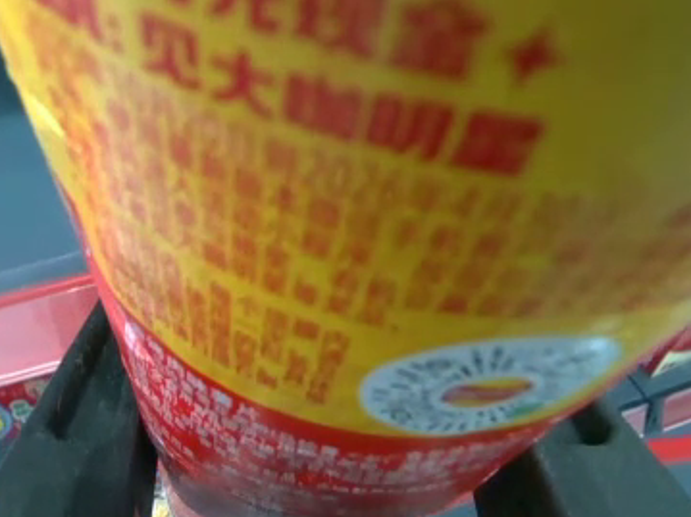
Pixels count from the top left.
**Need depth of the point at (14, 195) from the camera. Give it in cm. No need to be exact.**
29 centimeters

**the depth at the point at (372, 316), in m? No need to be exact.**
0.05 meters

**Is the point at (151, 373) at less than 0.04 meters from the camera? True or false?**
False

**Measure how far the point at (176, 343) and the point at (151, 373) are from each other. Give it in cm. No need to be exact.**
1 centimeter

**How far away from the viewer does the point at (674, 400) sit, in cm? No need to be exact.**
73 centimeters

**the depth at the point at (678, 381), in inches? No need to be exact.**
29 inches

